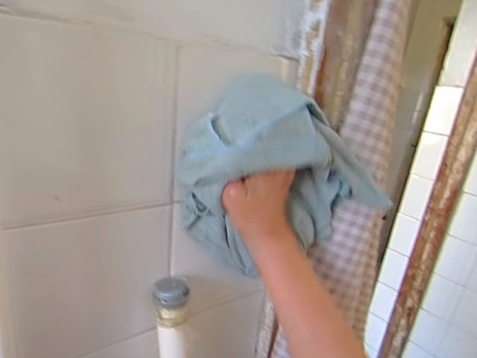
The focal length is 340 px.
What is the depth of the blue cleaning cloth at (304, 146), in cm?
36.1
